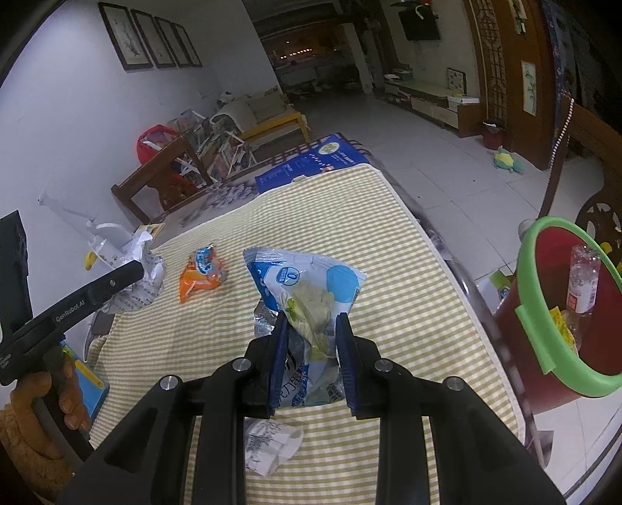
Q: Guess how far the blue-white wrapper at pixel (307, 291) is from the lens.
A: 12.1 cm
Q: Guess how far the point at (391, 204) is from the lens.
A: 37.4 cm
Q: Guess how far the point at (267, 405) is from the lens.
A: 6.2 cm
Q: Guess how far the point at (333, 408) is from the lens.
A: 21.2 cm
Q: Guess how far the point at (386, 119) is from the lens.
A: 255.8 cm
